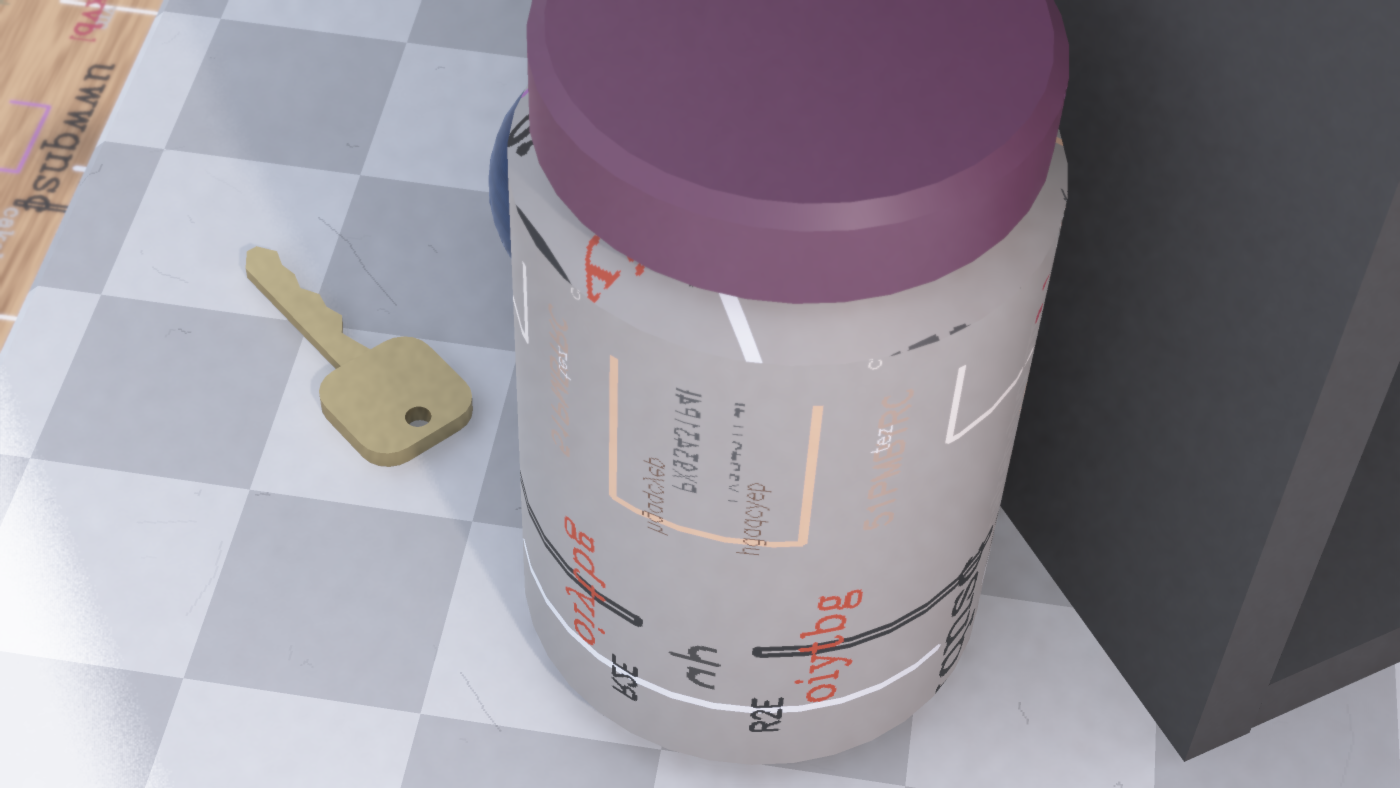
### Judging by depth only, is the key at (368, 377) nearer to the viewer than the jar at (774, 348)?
no

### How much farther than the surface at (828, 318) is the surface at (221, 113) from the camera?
My estimate is 149 mm.

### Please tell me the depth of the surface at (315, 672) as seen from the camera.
Somewhere near 327 mm.

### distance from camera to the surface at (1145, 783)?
It's about 320 mm away.

